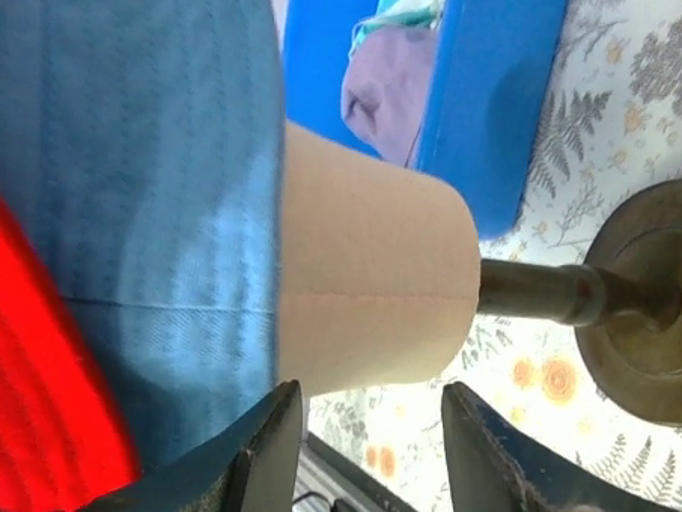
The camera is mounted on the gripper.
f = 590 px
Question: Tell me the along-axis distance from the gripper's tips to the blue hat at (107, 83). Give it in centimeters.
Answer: 5.5 cm

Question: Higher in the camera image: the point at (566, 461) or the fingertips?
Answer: the fingertips

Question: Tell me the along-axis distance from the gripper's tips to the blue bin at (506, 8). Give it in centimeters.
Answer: 36.9 cm

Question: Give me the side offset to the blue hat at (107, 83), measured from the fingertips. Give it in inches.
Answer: 2.6 in to the left

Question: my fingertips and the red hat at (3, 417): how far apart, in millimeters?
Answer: 94 mm

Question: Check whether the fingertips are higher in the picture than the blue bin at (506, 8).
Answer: no

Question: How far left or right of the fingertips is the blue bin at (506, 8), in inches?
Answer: 3.8 in to the right

